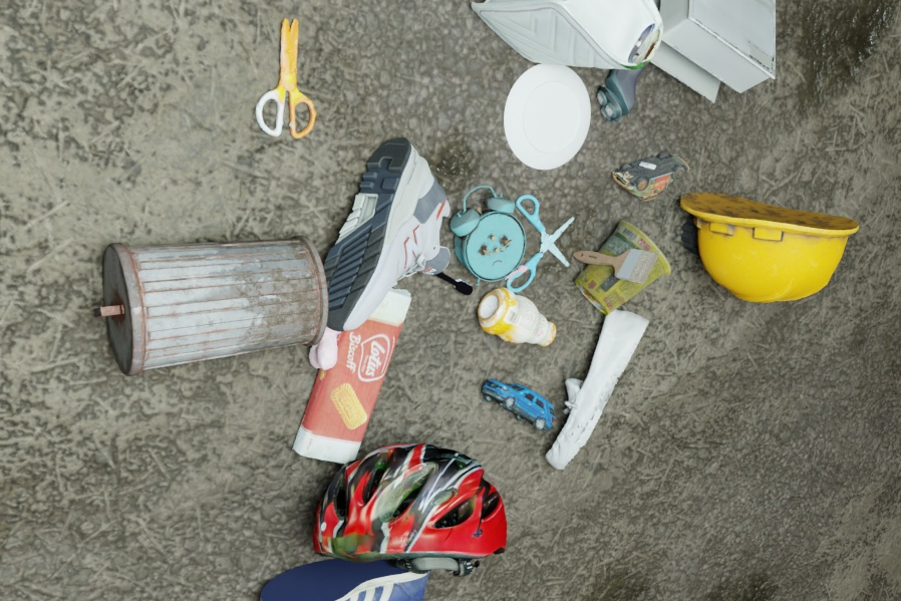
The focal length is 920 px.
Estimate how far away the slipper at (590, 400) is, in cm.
130.5
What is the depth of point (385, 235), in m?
1.00
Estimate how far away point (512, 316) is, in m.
1.18
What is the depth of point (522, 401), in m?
1.23
